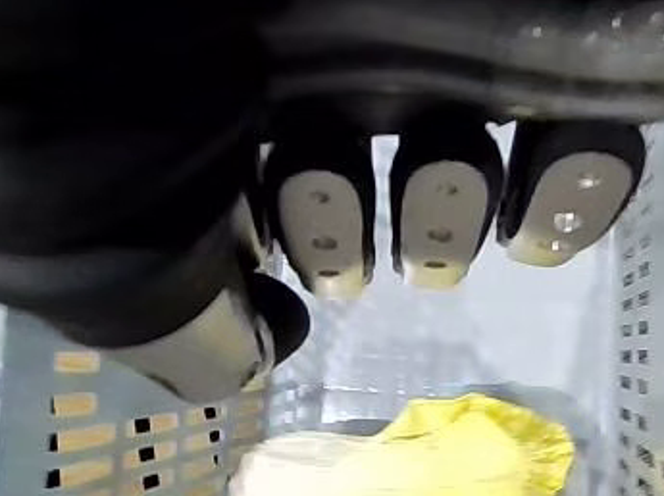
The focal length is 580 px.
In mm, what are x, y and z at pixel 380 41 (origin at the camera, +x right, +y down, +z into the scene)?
(5, -22, 65)

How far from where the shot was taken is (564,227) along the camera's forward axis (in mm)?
93

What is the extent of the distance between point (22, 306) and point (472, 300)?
11.55 inches

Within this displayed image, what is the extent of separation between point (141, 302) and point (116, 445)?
211mm

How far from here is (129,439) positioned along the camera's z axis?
0.258m

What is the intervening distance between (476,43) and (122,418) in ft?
0.785

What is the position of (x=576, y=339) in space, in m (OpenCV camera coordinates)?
(0.133, 0.050, 0.309)

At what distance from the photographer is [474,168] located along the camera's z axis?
0.264ft

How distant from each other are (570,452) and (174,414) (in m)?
0.199

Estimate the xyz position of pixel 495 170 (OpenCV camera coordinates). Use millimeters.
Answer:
(23, -11, 83)

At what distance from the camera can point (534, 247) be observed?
0.327ft

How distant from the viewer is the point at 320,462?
0.295 meters

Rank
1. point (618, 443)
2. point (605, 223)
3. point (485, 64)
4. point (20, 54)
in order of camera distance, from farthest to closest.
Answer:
point (618, 443), point (605, 223), point (485, 64), point (20, 54)

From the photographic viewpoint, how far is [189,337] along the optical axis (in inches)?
3.28

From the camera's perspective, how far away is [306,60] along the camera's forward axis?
67mm

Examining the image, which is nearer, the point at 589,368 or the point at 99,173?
the point at 99,173

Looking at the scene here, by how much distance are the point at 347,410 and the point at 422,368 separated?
2.13 inches

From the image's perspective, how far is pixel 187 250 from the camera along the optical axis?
6.7cm

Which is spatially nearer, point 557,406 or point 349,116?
point 349,116

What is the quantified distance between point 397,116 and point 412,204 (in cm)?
1.5

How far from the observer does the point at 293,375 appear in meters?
0.363

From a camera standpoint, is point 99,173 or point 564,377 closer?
point 99,173

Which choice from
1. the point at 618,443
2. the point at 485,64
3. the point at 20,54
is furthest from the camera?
the point at 618,443
